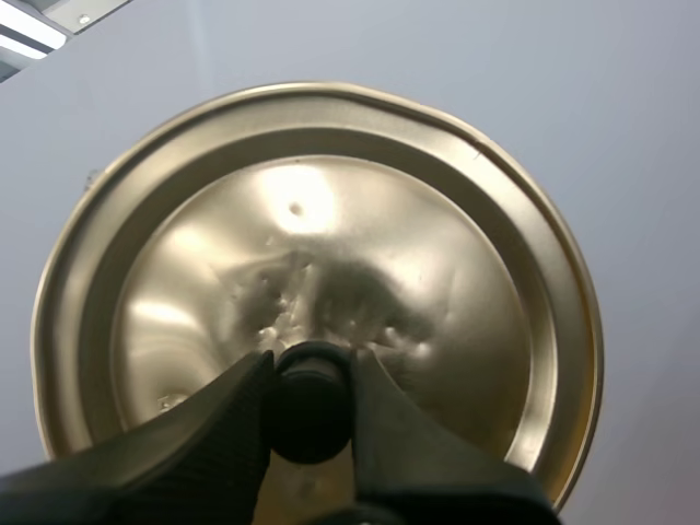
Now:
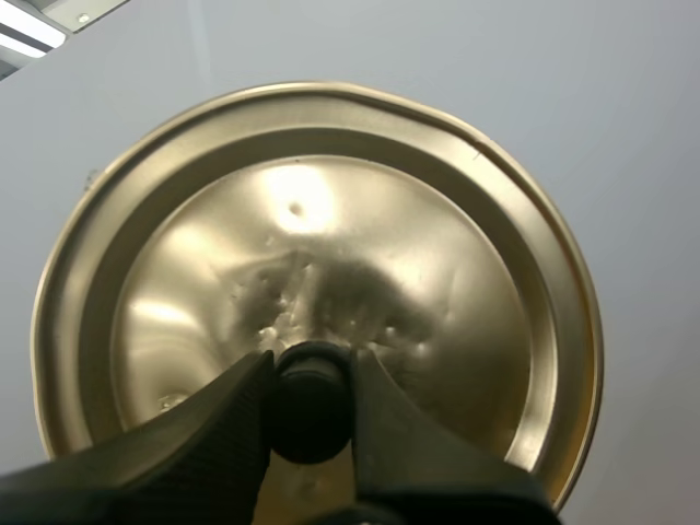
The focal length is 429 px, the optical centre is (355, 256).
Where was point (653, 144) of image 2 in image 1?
[652, 145]
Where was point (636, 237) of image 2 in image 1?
[635, 238]
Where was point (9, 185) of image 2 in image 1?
[9, 186]
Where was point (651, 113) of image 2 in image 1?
[650, 113]
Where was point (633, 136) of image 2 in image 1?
[632, 136]
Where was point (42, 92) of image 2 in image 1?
[42, 93]
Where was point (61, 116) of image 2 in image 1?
[61, 117]
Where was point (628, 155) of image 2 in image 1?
[627, 156]
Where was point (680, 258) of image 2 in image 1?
[680, 259]
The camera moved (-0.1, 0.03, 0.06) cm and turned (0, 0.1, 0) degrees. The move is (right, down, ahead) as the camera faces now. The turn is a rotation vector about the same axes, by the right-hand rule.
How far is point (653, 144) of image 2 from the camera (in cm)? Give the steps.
In image 1: (652, 145)
Lens distortion: small
Without the rotation = (652, 145) rotated by (0, -0.1, 0) degrees = (651, 145)
Shift in x = 651 − 653 = -2 px, too small to triangulate
Depth ≈ 36.3 cm
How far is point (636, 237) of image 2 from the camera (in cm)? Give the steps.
In image 1: (635, 238)
Lens distortion: small
Without the rotation = (635, 238) rotated by (0, -0.1, 0) degrees = (634, 238)
Shift in x = 634 − 636 = -2 px, too small to triangulate
Depth ≈ 38.3 cm
